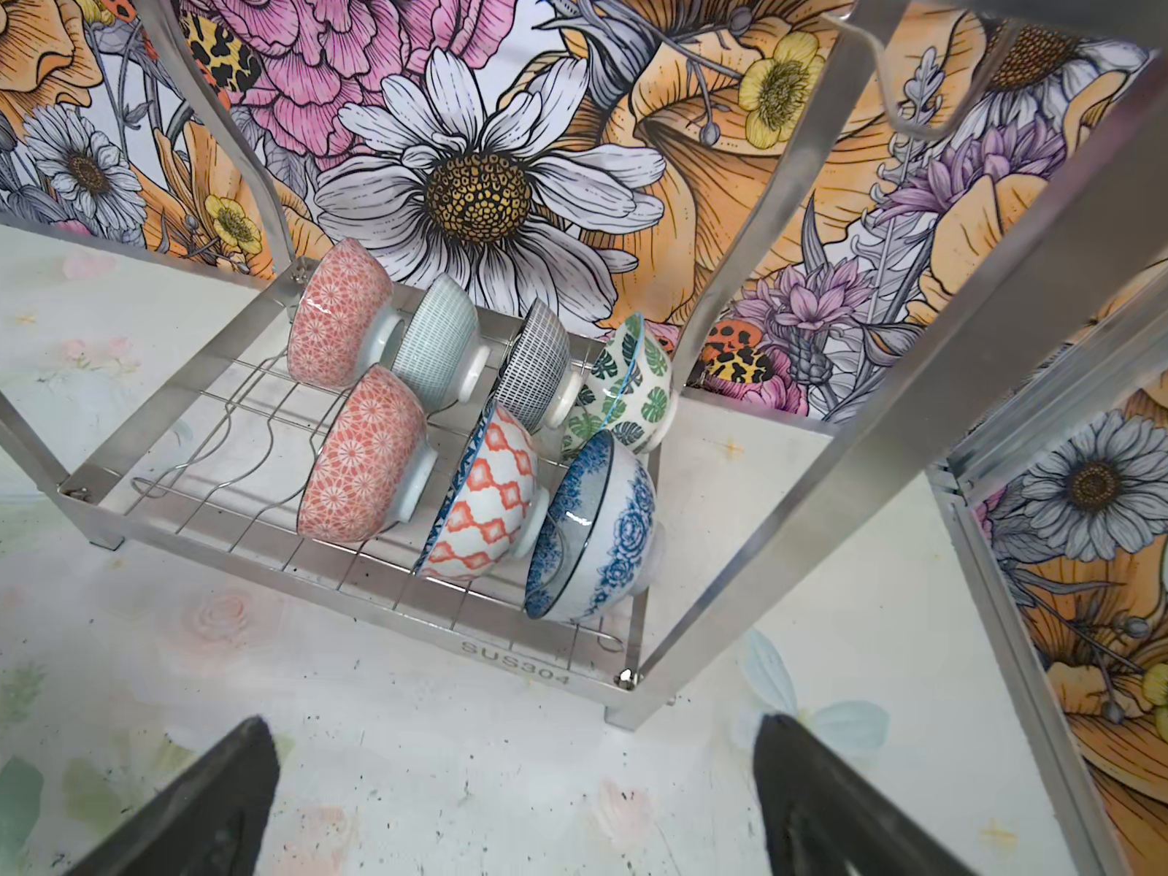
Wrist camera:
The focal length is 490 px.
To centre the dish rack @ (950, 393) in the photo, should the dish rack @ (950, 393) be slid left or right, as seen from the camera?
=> left
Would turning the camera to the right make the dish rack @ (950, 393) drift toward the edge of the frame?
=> no
